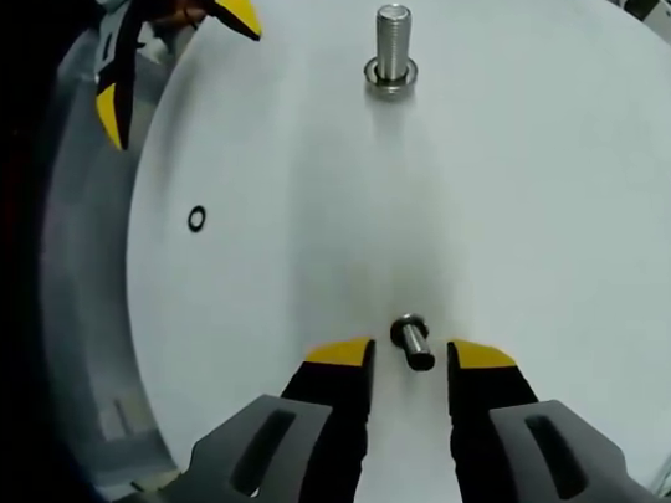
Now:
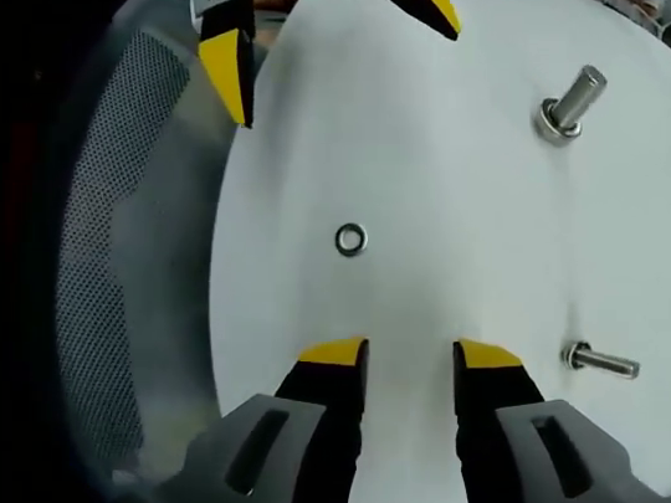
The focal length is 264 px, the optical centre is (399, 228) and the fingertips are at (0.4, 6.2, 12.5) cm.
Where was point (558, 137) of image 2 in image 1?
[389, 92]
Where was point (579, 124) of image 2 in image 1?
[409, 73]
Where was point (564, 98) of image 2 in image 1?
[379, 51]
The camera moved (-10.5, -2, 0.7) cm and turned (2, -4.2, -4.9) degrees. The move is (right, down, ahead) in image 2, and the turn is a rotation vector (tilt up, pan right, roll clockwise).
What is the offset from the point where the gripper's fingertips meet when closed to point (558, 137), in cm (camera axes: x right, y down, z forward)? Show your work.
Same point in image 1: (389, 92)
Lens distortion: too large to triangulate
Estimated depth ≈ 15.3 cm
Right of the camera ≈ 11.1 cm
Down from the camera ≈ -6.4 cm
Offset = (right, down, depth) - fingertips = (11.1, -6.4, 15.3) - (0.4, 6.2, 12.5) = (10.7, -12.6, 2.8) cm
Between the fingers? no
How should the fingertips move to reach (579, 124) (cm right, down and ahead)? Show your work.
Same point in image 1: (409, 73)
Lens distortion: too large to triangulate
Estimated depth ≈ 14.8 cm
Right of the camera ≈ 13.0 cm
Down from the camera ≈ -7.5 cm
Offset = (right, down, depth) - fingertips = (13.0, -7.5, 14.8) - (0.4, 6.2, 12.5) = (12.6, -13.7, 2.3) cm
Between the fingers? no
